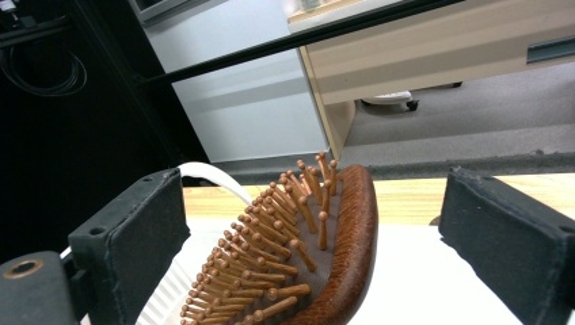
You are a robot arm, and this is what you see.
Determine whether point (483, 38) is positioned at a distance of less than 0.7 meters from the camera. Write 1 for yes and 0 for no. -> 0
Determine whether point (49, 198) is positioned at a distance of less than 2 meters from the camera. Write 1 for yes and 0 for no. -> 1
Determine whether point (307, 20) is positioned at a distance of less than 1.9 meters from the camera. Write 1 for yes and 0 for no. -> 1
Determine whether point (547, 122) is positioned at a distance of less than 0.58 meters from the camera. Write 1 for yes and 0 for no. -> 0
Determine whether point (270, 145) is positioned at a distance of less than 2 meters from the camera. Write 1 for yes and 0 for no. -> 1
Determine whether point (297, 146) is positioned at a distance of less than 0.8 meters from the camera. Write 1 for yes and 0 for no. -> 0
